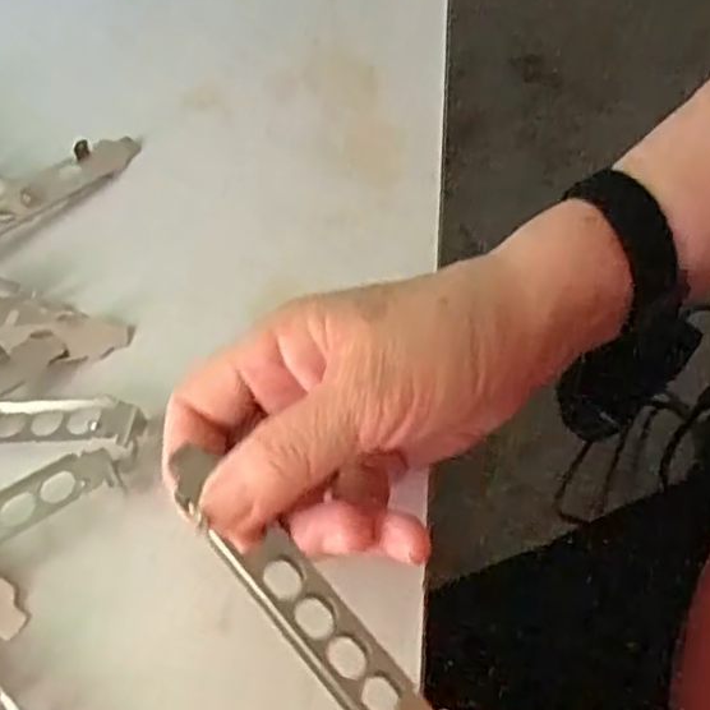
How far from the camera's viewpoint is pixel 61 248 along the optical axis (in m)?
0.389

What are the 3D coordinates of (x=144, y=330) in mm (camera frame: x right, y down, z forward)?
(-92, -12, 368)

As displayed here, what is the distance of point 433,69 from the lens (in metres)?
0.413

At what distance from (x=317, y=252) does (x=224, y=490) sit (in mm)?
144

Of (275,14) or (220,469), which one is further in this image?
(275,14)

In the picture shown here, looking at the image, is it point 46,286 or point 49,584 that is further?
point 46,286

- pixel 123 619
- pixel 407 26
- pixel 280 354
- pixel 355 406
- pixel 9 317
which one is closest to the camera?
pixel 355 406

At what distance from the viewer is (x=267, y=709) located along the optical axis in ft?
0.979

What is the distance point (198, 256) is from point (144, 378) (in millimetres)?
62

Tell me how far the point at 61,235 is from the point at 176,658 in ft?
0.654

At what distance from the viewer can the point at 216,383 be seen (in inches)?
11.34

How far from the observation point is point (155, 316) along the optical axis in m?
0.371

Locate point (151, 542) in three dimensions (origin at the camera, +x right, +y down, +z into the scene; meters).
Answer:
(-0.076, 0.069, 0.324)

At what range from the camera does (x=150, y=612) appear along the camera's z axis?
1.036 ft

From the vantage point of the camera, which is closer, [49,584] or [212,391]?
[212,391]

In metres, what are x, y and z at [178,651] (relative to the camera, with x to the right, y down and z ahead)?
(-0.062, 0.105, 0.309)

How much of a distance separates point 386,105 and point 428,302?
0.570 feet

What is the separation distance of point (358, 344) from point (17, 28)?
1.037ft

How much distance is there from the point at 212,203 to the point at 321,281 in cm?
6.7

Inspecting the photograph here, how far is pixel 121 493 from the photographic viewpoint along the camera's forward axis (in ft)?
1.089

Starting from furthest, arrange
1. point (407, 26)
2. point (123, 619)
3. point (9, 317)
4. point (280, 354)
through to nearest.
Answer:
point (407, 26) → point (9, 317) → point (123, 619) → point (280, 354)

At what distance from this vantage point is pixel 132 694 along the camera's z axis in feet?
1.004

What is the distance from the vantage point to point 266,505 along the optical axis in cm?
26.3
